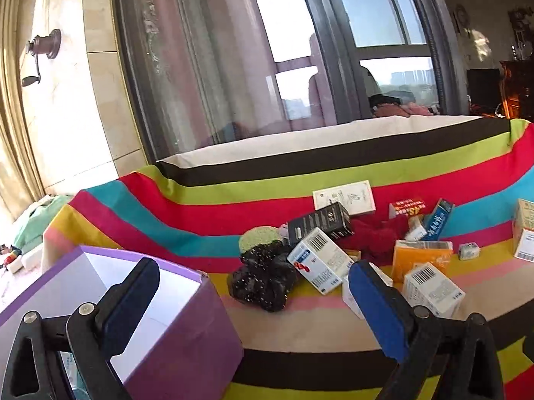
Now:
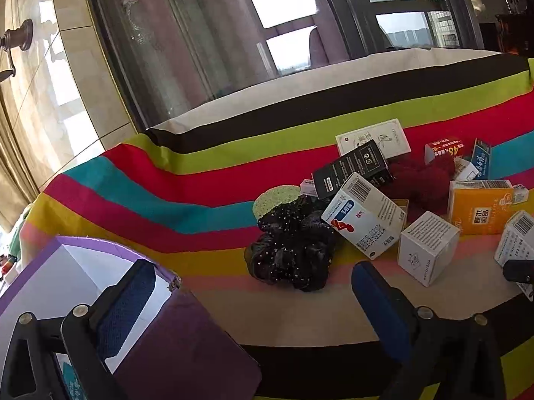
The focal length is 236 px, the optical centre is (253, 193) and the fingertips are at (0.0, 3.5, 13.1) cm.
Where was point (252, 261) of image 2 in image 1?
[231, 285]
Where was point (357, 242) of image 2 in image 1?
[312, 280]
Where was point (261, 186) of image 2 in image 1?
[248, 224]
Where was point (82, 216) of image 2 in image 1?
[100, 230]
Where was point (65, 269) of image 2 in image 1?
[83, 274]
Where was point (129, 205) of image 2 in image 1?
[139, 226]
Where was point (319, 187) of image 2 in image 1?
[291, 234]
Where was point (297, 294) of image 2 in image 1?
[263, 313]
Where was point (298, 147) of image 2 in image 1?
[282, 195]
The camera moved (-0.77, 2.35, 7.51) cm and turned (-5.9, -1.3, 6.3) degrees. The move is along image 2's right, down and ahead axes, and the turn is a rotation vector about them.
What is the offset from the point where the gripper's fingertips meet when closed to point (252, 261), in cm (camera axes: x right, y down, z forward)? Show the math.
In image 1: (231, 285)
Lens distortion: small
Without the rotation = (231, 285) rotated by (5.9, 1.3, -6.3) degrees = (246, 259)
Disparity in x = 246 - 252 = -6 px, too small to triangulate
Depth by eye: about 20.8 cm
Right of the camera: about -0.1 cm
Down from the camera: about 6.3 cm
Offset = (right, down, depth) - fingertips = (-0.1, 6.3, 20.8) - (0.0, 3.5, 13.1) = (-0.1, 2.8, 7.7) cm
Would closing now pinch that exact spot? no
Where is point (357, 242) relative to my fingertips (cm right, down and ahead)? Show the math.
In image 1: (312, 280)
Lens distortion: too large to triangulate
Depth by eye: about 19.2 cm
Right of the camera: about 9.3 cm
Down from the camera: about 4.4 cm
Offset = (right, down, depth) - fingertips = (9.3, 4.4, 19.2) - (0.0, 3.5, 13.1) = (9.3, 0.9, 6.1) cm
Would closing now pinch that exact spot? no
